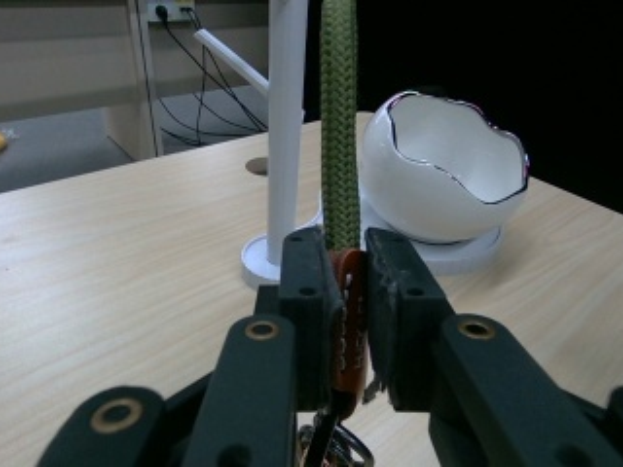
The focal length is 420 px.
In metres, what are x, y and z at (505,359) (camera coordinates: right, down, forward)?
(0.029, 0.019, 0.064)

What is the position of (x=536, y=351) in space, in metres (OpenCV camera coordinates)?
(0.151, 0.079, 0.282)

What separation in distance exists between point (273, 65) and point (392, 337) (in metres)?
0.195

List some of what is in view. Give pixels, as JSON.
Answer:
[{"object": "green cord", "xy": [339, 117]}]

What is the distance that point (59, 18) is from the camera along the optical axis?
1.125 metres

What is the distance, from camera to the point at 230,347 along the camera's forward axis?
6.6 centimetres

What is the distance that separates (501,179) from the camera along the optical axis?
1.148 feet

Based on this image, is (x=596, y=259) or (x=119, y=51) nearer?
(x=596, y=259)

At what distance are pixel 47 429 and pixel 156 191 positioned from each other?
0.779ft

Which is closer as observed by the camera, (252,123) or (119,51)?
(119,51)

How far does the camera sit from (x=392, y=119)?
1.027 ft

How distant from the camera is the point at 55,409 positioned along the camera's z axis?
217mm

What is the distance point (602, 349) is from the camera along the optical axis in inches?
11.37

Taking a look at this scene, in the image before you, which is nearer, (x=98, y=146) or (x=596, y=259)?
(x=596, y=259)

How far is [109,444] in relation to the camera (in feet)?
0.169

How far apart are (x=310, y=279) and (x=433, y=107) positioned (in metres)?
0.312

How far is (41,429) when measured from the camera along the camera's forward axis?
0.682 ft

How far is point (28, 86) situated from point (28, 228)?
106.8 cm
